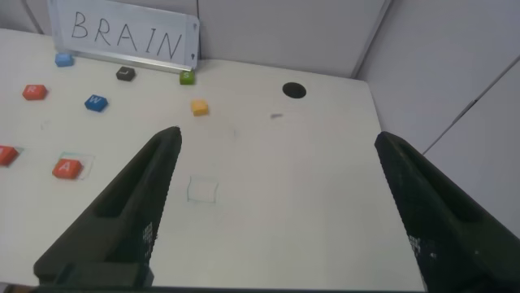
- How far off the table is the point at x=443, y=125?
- 128 millimeters
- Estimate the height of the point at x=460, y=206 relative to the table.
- 341 millimeters
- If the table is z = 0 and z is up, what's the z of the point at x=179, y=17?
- 108 millimeters
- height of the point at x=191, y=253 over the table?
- 0 millimeters
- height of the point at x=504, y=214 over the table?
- 139 millimeters
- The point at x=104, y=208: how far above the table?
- 334 millimeters
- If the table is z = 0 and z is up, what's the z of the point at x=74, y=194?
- 0 millimeters
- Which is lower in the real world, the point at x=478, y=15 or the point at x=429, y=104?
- The point at x=429, y=104
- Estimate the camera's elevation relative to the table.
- 413 millimeters
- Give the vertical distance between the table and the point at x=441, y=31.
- 214 millimeters
